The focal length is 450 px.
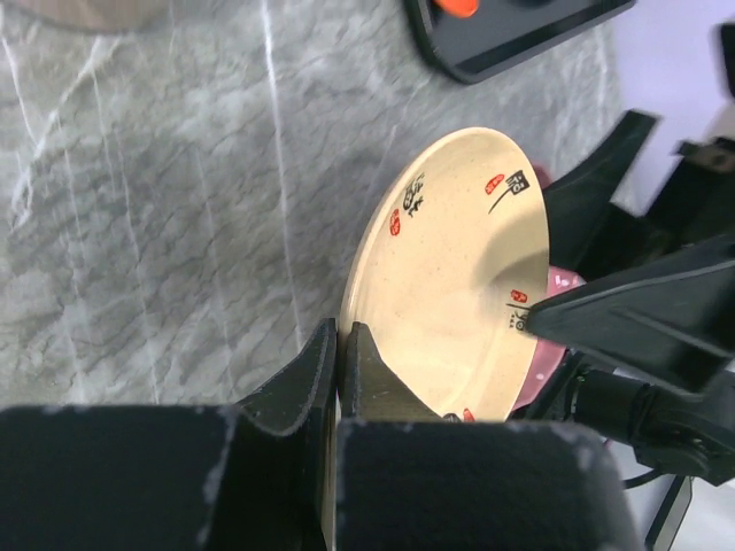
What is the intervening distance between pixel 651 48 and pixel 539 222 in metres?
0.410

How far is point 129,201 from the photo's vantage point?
7.39 inches

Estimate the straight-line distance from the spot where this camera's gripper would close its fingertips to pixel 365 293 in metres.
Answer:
0.015

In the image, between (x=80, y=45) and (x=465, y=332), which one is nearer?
(x=80, y=45)

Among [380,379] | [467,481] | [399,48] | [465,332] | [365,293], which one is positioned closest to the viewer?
[467,481]

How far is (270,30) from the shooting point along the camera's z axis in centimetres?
22.1

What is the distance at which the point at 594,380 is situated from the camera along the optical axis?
1.422 ft

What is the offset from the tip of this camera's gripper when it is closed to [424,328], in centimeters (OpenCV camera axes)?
(3.1, 0.4, 4.5)

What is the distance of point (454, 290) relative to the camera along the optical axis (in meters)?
0.207

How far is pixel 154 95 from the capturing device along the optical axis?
0.190 meters

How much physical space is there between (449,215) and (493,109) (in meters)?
0.195

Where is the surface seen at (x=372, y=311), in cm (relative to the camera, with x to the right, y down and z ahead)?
(0.2, 1.2, 16.5)

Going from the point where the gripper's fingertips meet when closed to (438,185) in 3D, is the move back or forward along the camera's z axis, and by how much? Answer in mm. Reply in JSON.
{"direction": "forward", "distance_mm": 28}

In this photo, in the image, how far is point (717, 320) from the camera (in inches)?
7.12

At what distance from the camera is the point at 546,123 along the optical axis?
394 millimetres

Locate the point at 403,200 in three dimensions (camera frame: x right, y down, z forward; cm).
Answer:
(1.3, -2.8, 16.0)

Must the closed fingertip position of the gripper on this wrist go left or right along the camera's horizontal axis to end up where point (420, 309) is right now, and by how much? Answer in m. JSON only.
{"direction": "right", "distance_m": 0.029}

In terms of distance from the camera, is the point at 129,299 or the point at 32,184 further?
the point at 129,299

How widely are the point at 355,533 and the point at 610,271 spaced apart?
271 mm

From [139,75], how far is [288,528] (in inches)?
7.54

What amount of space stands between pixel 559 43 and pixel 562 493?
42.8 centimetres

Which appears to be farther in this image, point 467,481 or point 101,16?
point 101,16

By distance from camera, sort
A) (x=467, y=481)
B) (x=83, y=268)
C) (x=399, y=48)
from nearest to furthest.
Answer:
(x=467, y=481) < (x=83, y=268) < (x=399, y=48)

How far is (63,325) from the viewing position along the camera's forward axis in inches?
6.93

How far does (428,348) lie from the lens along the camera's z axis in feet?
0.653

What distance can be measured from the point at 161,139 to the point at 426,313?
5.41 inches

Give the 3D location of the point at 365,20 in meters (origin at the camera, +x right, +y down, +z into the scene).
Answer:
(0.000, -0.150, 0.258)
